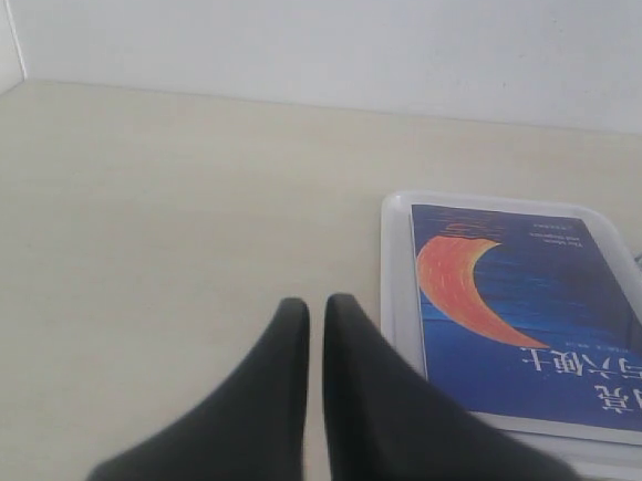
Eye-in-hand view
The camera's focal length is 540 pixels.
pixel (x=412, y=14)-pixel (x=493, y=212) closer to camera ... pixel (x=493, y=212)
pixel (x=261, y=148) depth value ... 59 cm
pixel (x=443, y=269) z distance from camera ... 43 cm
